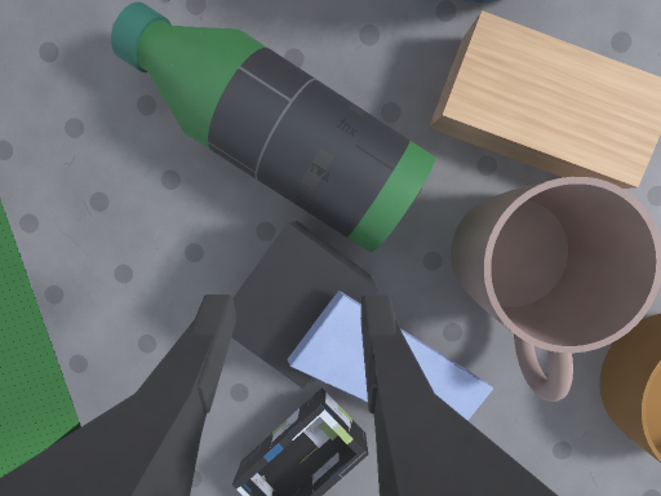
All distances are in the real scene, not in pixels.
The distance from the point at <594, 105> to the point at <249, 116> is 17.3 centimetres.
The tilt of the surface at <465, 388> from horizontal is 26 deg.
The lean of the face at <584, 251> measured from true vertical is 4 deg.
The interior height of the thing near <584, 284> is 6.2 centimetres.
